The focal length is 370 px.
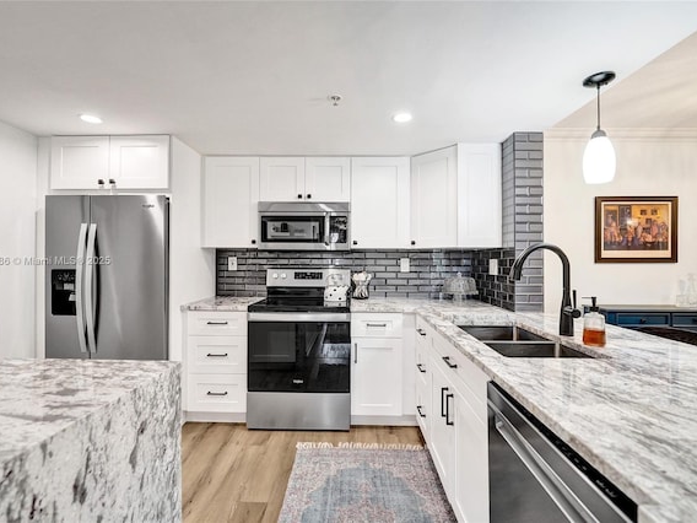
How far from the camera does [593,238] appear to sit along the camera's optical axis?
3.03 metres

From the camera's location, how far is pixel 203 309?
2.85m

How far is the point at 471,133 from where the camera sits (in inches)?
104

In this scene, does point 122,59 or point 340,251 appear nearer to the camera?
point 122,59

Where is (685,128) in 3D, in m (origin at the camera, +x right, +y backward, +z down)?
(2.69, -2.95, -1.06)

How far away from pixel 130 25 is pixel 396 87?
1.22 meters

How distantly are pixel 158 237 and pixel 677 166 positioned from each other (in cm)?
413

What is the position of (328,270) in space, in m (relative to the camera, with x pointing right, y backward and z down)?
(-0.19, -3.42, 0.09)

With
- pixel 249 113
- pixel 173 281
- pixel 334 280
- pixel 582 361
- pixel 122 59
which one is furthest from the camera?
pixel 334 280

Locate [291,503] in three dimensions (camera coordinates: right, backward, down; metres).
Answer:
(-0.30, -1.93, 1.28)

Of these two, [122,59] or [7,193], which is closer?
[122,59]

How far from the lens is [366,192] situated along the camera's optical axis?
319cm

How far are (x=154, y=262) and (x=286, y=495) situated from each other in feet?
5.72

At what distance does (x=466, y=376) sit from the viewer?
153 cm

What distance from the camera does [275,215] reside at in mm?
3167

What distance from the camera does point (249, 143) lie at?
2.86 metres

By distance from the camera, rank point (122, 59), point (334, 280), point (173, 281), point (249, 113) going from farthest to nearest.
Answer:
point (334, 280) > point (173, 281) > point (249, 113) > point (122, 59)

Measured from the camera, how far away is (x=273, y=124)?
2467 millimetres

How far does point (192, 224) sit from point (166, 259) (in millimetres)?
485

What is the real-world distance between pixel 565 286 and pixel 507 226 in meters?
1.11

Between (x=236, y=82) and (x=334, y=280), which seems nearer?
(x=236, y=82)

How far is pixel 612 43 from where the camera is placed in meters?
1.55

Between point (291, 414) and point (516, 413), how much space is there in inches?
82.4
